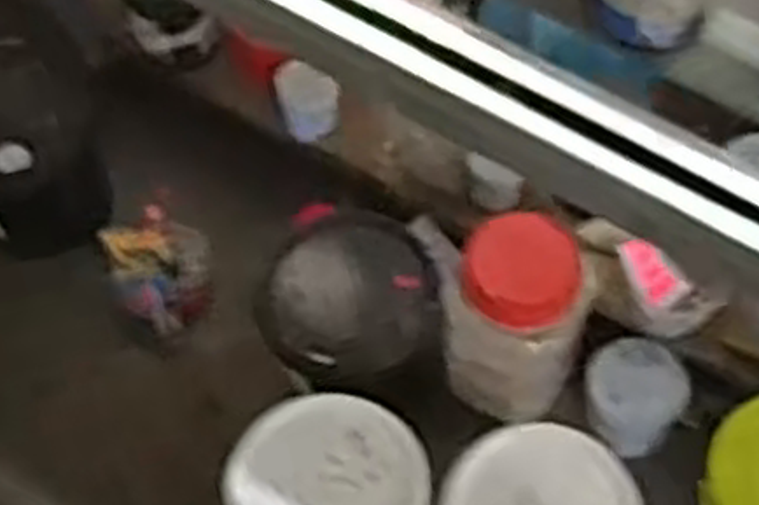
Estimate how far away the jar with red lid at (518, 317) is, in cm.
157.1
